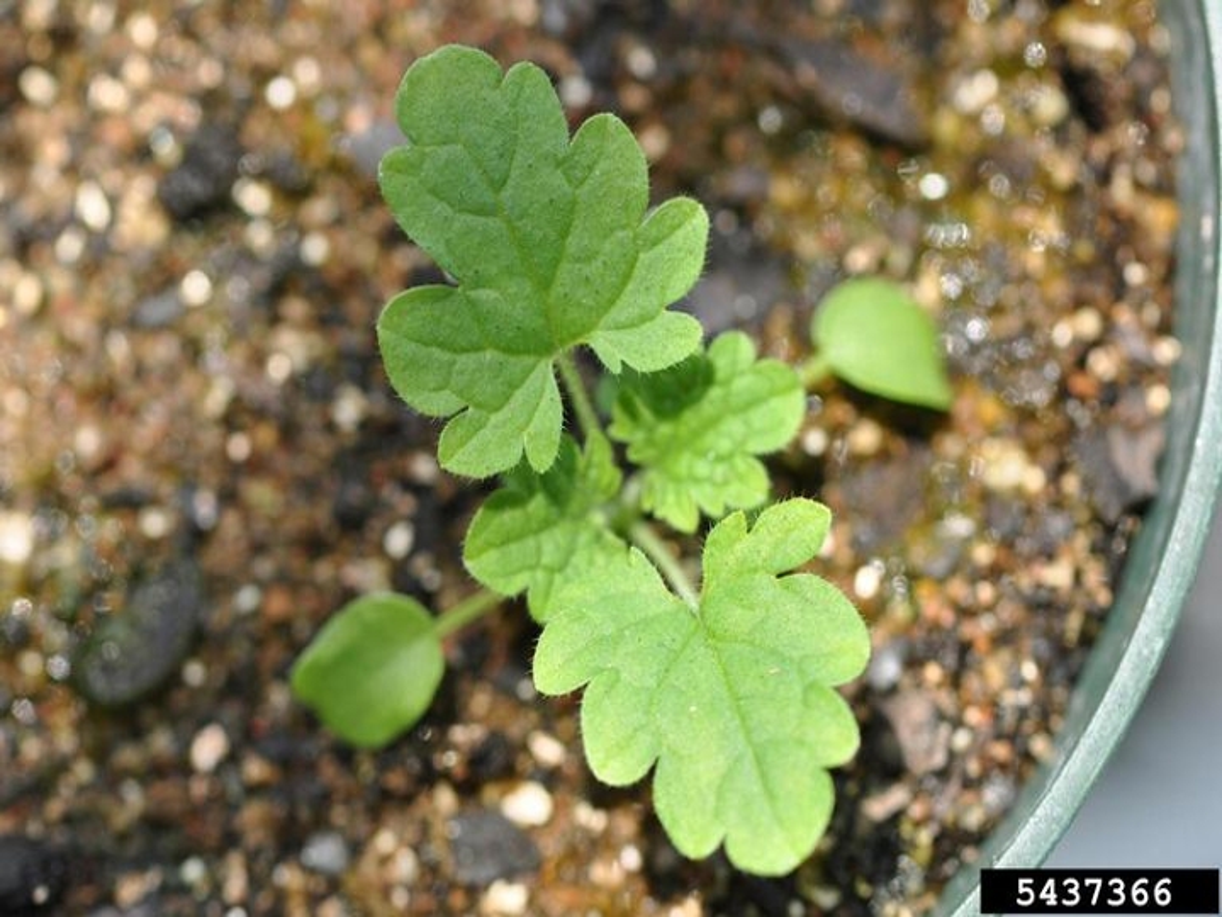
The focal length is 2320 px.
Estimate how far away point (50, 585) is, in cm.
17.0
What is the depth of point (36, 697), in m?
0.168
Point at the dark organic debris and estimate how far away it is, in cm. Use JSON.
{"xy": [143, 637], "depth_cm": 16.9}
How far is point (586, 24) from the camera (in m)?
0.174
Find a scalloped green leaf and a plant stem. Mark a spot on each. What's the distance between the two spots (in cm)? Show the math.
Scalloped green leaf: at (523, 257), depth ≈ 14.1 cm
Plant stem: at (579, 396), depth ≈ 15.4 cm
Gap across the image ≈ 0.9 cm
Depth gap = 15.4 - 14.1 = 1.3 cm
Total distance = √(gap across the image² + depth gap²) = √(0.9² + 1.3²) = 1.6 cm
